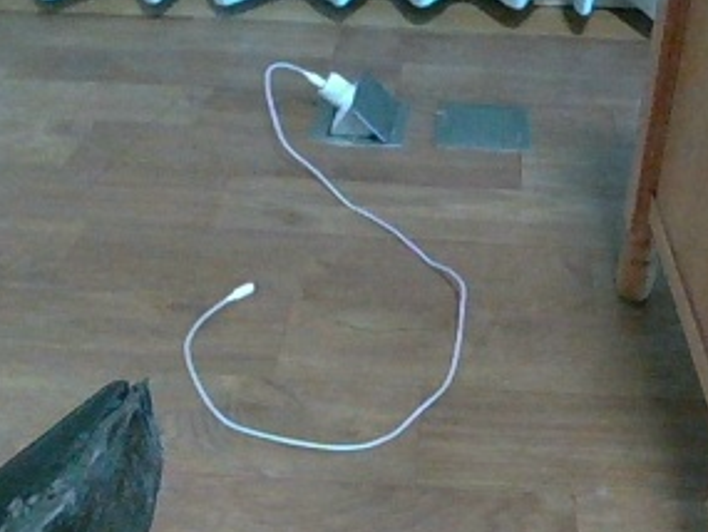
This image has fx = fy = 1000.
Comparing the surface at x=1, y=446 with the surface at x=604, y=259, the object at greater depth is the surface at x=604, y=259.
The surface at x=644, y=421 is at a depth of eight hundred forty-four millimetres.
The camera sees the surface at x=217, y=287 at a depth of one thousand thirty-one millimetres.
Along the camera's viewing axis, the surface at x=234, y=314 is nine hundred ninety-seven millimetres out.
